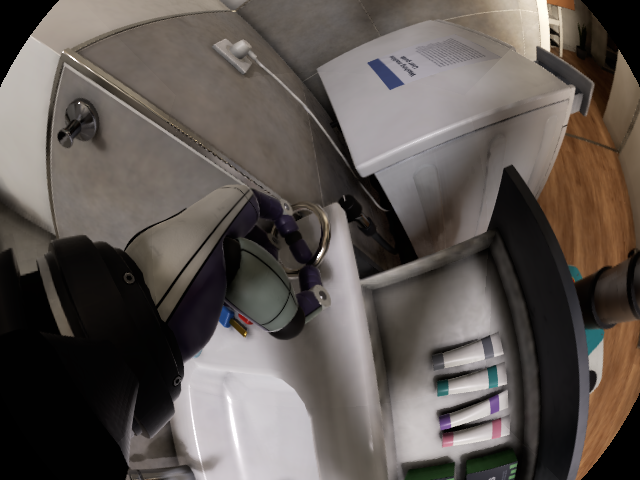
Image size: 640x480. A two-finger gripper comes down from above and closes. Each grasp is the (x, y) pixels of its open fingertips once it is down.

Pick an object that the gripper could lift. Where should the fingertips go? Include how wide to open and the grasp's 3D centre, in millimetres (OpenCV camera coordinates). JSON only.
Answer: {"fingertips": [[468, 337], [469, 367]], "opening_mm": 58, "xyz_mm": [275, 208, 289]}

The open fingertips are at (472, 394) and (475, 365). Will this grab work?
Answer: Yes

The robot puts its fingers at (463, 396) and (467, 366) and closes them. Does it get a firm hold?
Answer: Yes

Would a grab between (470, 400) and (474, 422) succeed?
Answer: Yes

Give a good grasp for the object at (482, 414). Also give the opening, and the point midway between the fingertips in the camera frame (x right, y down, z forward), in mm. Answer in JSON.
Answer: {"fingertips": [[473, 398], [477, 422]], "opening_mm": 57, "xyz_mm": [288, 317, 229]}

